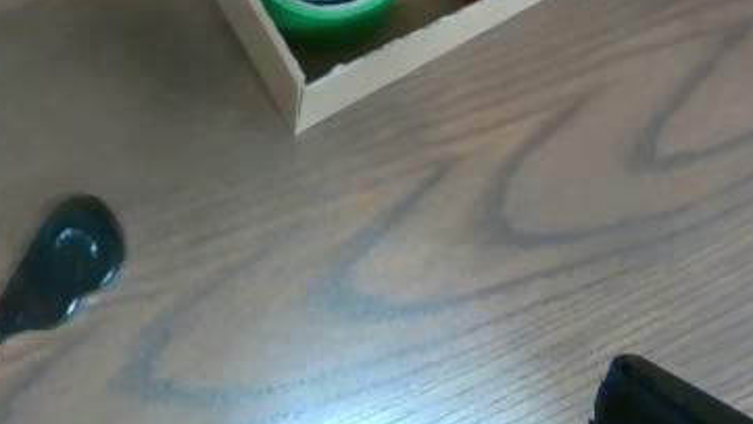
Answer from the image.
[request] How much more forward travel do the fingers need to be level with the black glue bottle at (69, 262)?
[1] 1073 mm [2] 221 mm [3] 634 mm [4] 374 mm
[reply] [2] 221 mm
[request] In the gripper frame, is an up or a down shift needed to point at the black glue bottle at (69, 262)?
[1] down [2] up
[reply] [1] down
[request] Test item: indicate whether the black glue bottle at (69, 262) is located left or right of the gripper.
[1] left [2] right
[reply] [1] left
